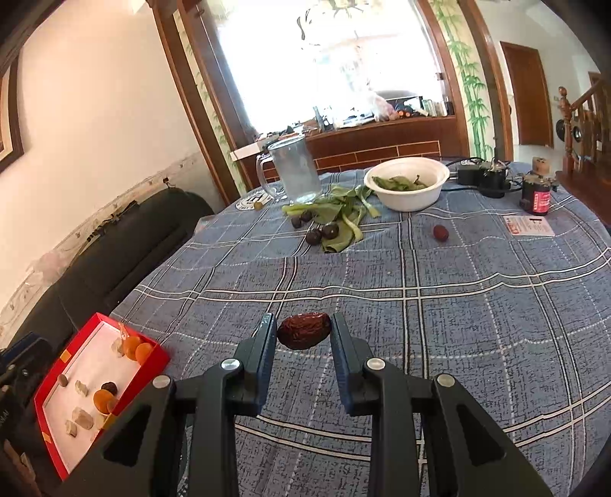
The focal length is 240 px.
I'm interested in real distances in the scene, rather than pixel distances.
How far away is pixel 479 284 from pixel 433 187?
16.8 centimetres

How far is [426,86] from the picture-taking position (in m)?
0.808

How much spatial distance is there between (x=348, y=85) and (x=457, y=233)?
1.068 meters

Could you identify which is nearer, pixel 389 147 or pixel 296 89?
pixel 389 147

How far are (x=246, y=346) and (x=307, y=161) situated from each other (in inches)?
16.65

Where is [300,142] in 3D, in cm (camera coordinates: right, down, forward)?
(-0.4, -22.6, 42.1)

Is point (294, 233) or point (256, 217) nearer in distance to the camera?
point (294, 233)

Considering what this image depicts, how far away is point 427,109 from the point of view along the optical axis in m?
0.761

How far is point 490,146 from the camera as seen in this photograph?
2.644 feet

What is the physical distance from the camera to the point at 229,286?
13.11 inches

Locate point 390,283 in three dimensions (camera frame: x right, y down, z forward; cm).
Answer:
(9.5, 2.7, 24.3)

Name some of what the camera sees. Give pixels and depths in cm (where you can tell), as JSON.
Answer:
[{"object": "loose red date", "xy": [440, 232], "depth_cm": 26.5}, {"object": "small red jar", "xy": [537, 195]}, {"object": "blue plaid tablecloth", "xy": [439, 306], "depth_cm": 19.5}, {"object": "card", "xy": [529, 226]}, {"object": "glass mug", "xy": [296, 172]}]

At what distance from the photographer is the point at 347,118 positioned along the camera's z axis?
3.454 ft

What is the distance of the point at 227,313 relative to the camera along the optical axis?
0.285 metres

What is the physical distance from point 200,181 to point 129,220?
712 mm

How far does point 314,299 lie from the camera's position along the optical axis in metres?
0.259

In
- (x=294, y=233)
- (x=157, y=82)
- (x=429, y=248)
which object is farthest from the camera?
(x=157, y=82)

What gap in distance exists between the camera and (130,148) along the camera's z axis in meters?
1.041
